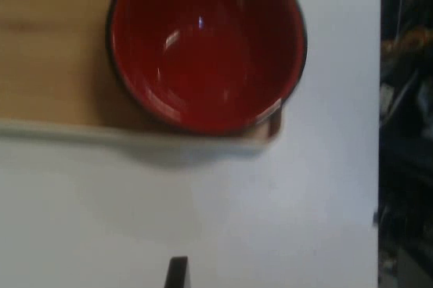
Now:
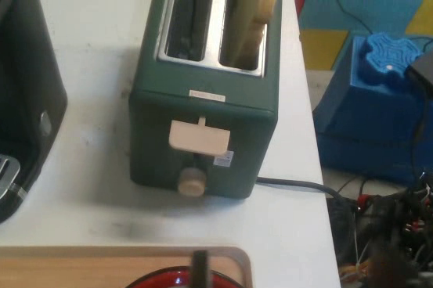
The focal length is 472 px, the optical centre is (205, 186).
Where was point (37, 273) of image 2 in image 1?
out of view
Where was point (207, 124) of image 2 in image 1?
out of view
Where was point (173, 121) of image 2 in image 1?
out of view
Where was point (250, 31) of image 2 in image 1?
out of view
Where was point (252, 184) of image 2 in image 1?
out of view
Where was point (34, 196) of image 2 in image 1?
out of view
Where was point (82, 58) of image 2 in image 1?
out of view
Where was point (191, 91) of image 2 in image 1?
out of view
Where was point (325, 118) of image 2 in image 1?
out of view
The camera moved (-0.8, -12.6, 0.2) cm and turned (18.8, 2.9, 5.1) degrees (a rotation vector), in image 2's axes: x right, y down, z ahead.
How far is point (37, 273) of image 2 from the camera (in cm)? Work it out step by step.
In image 1: out of view, so can't triangulate
Depth ≈ 45.6 cm
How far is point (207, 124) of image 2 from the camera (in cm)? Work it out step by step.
In image 1: out of view, so can't triangulate
Depth ≈ 41.0 cm
